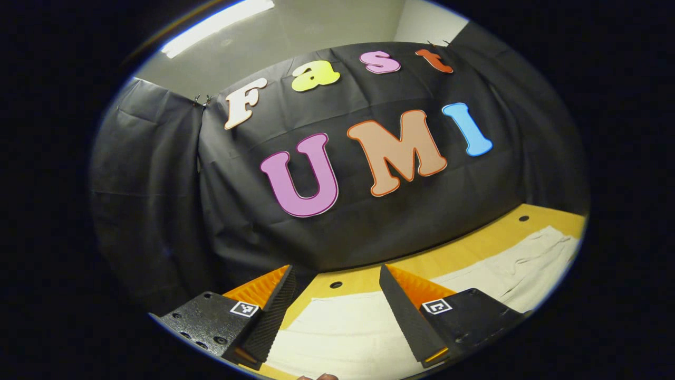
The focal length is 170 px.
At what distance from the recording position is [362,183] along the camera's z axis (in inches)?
21.76

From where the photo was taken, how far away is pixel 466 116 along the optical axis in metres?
0.49

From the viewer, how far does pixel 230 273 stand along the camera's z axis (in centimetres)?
62.3

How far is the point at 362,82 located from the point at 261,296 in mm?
770

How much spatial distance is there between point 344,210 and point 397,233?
0.705 feet

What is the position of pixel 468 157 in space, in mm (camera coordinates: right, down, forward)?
(499, -156, 491)

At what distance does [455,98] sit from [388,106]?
36.7 cm

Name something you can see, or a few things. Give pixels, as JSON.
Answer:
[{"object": "small square black-and-white fiducial marker", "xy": [243, 309]}]

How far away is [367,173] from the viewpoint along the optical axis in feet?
1.80

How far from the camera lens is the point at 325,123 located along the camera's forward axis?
559 millimetres

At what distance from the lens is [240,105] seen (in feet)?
2.02

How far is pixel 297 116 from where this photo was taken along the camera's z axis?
57.3 cm

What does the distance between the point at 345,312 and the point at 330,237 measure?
0.996 ft

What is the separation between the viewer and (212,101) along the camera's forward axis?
642 millimetres

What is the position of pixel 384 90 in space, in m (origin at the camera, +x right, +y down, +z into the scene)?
(0.186, -0.465, 0.540)
